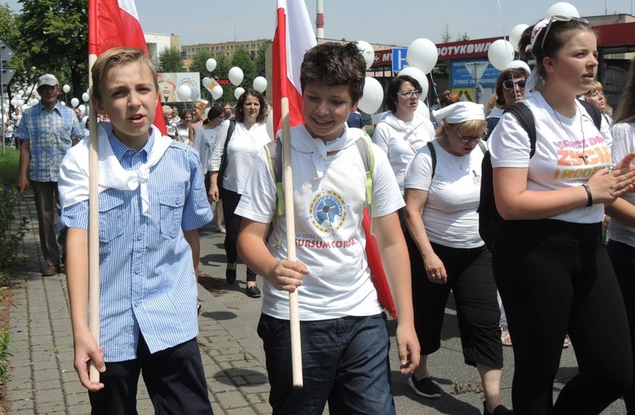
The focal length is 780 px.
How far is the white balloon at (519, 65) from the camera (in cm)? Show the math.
Endpoints: (509, 64), (530, 71)
Physical size ~ 20.6 cm
Size in the image = sqrt((530 - 509)**2 + (71 - 64)**2) = 22 px
Distance = focal length * physical size / size in the image = 780 * 20.6 / 22 = 730.4 cm
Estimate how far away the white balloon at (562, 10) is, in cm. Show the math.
Endpoints: (546, 12), (579, 12)
Physical size ~ 34.5 cm
Size in the image = 579 - 546 = 33 px
Distance = focal length * physical size / size in the image = 780 * 34.5 / 33 = 815.5 cm
